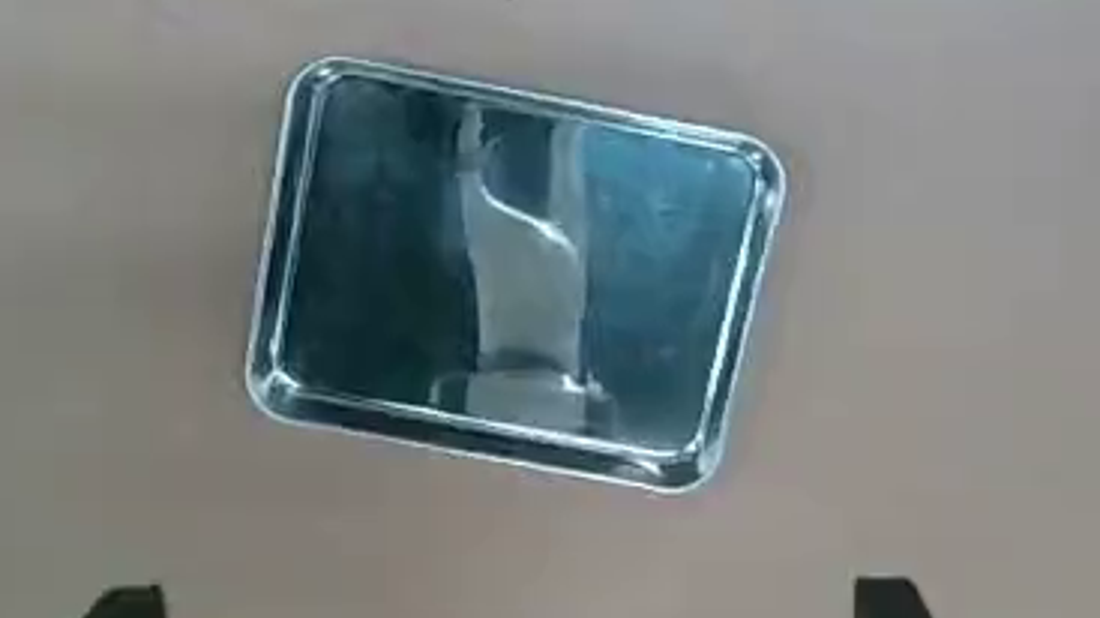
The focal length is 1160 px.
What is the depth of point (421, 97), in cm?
61.5
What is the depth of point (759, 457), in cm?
65.8
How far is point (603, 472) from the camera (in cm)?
65.6
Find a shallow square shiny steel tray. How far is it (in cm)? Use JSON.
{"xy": [511, 274], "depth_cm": 63.5}
